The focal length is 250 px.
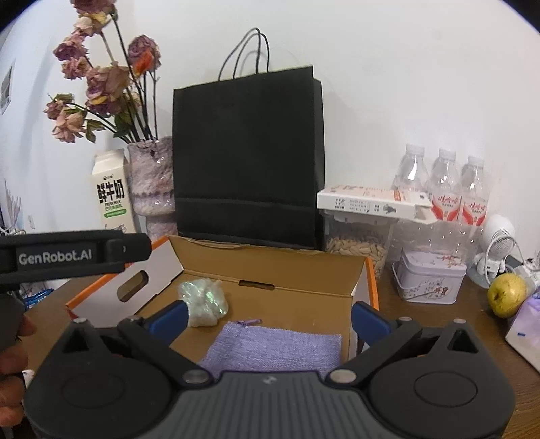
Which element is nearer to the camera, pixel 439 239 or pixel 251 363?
pixel 251 363

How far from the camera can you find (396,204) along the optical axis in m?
0.28

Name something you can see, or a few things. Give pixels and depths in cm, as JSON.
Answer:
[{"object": "open cardboard box", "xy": [297, 270], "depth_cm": 36.2}]

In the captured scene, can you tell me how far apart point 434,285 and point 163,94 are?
65.8 centimetres

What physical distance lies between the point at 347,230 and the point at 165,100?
48.4 cm

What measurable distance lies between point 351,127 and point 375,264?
24.0 cm

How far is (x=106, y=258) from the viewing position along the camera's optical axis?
0.11 meters

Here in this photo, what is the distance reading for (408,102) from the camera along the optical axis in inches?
13.30

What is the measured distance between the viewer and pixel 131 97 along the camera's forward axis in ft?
1.19

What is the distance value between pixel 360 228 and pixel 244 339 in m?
0.23

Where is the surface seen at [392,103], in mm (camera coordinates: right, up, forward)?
(212, 243, 349)

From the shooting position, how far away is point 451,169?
1.113 ft

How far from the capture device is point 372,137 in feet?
1.27

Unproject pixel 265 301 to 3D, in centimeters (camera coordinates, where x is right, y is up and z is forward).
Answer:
(-0.8, -8.4, 35.7)

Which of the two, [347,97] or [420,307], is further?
[347,97]

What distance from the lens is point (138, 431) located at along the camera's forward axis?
3.3cm

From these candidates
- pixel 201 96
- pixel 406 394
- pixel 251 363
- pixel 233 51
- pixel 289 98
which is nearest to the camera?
pixel 406 394

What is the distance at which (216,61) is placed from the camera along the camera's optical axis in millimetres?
408
